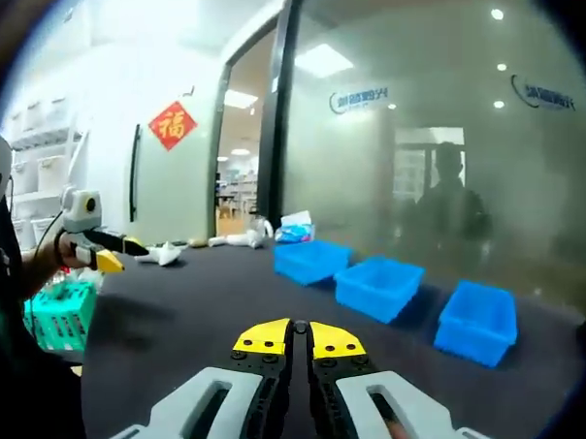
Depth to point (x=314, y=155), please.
It's roughly 76.9 centimeters from the lens.
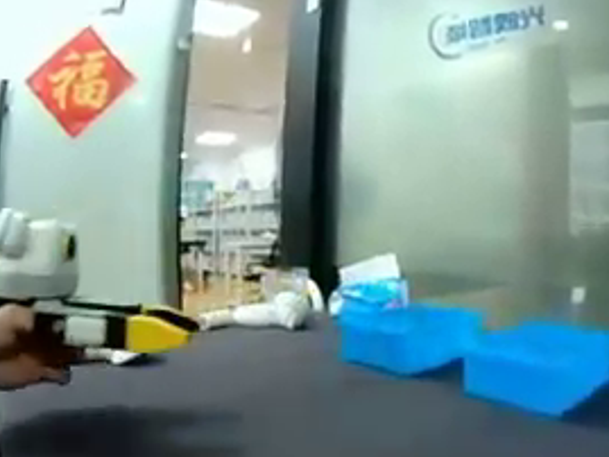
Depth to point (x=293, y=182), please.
It's roughly 110.2 centimeters from the lens.
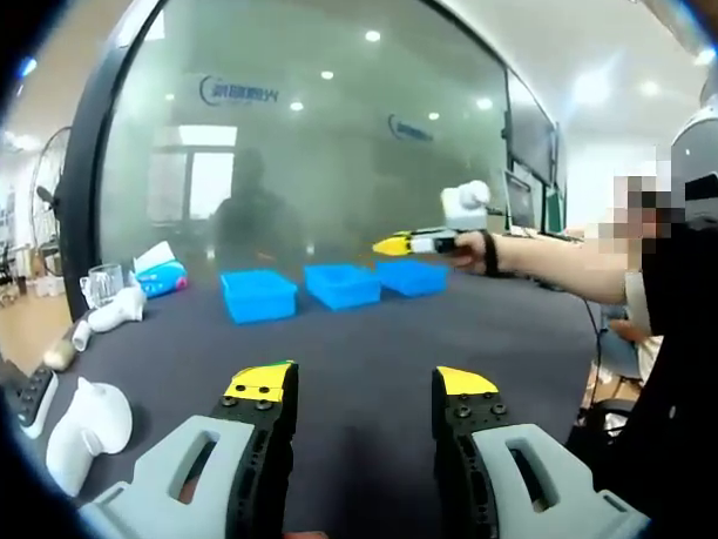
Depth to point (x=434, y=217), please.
It's roughly 98.4 centimeters from the lens.
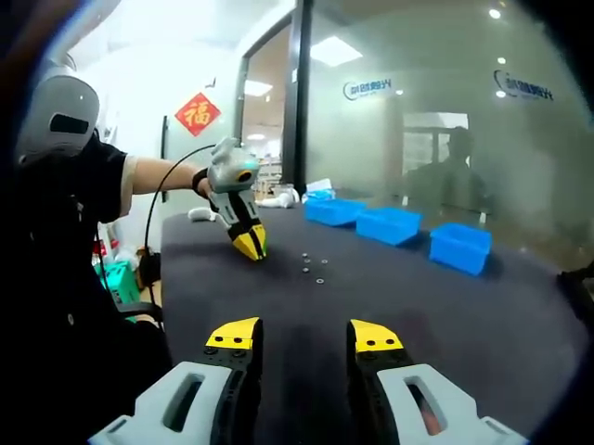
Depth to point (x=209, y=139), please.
It's roughly 150.2 centimeters from the lens.
